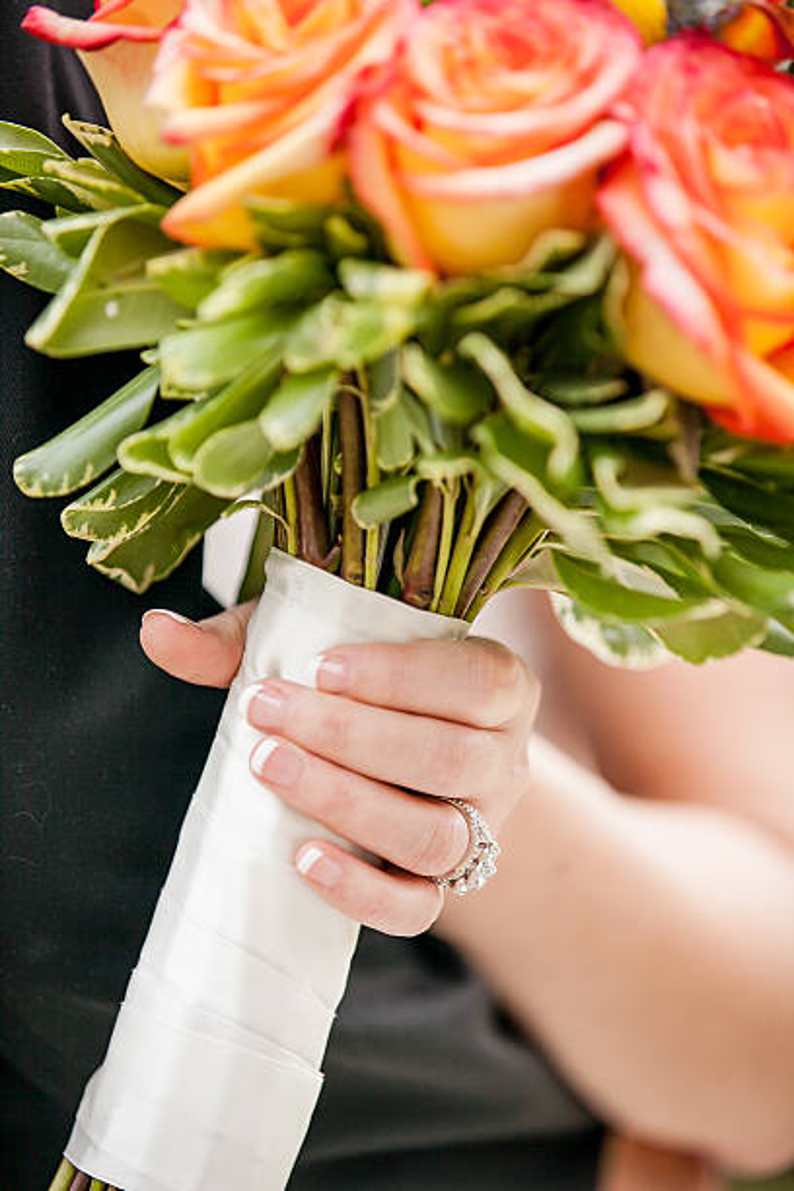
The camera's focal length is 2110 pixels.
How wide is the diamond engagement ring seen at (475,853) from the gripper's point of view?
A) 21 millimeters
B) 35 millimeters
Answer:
A
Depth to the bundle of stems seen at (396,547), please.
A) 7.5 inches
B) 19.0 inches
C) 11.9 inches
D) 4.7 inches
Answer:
B
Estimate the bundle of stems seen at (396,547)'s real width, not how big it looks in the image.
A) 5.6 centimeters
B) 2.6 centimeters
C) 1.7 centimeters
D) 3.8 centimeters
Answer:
A
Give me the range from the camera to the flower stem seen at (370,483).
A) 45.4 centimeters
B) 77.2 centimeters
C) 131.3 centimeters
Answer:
A
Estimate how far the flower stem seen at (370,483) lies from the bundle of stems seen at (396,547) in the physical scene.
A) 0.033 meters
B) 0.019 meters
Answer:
A
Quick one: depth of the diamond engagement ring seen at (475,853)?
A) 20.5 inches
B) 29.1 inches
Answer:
A
